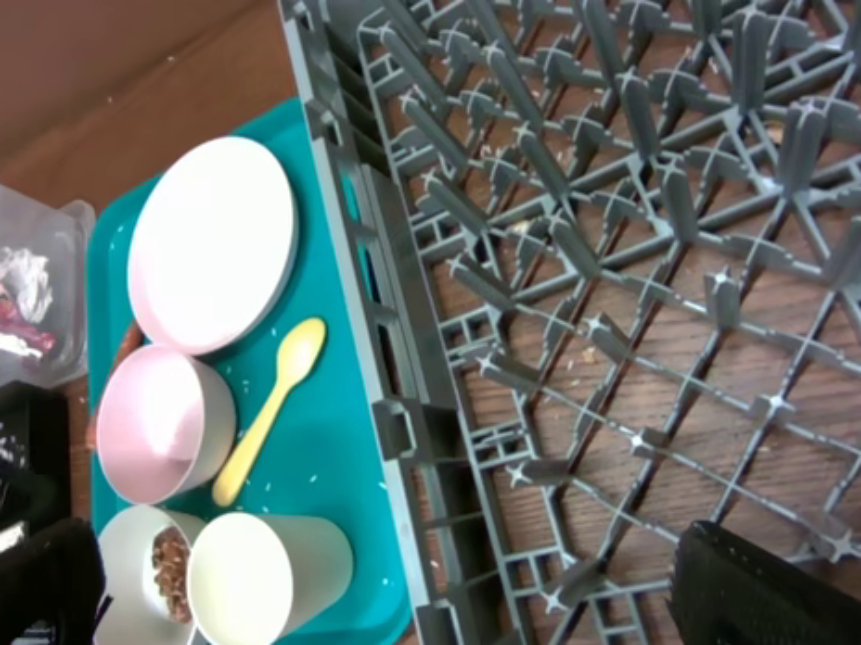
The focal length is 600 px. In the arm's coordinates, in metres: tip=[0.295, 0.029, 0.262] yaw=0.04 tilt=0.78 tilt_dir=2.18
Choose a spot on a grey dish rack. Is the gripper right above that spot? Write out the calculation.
Grey dish rack: at (689, 278)
Spot straight below the gripper: (619, 486)
Gap right in the picture ~ 0.043 m
Gap up in the picture ~ 0.111 m
Picture right, in the arm's axes = (cos(yaw), sin(yaw)) = (cos(0.04), sin(0.04)) = (0.999, 0.040)
Picture up, in the arm's axes = (-sin(yaw), cos(yaw)) = (-0.040, 0.999)
Move = gap right * picture right + gap up * picture up = 0.043 * (0.999, 0.040) + 0.111 * (-0.040, 0.999) = (0.039, 0.113) m
New position = tip + move = (0.295, 0.029) + (0.039, 0.113) = (0.334, 0.142) m
Length of the move = sqrt(0.039**2 + 0.113**2) = 0.120 m
Lined up (within 0.02 m)? 0.120 >= 0.02, so no
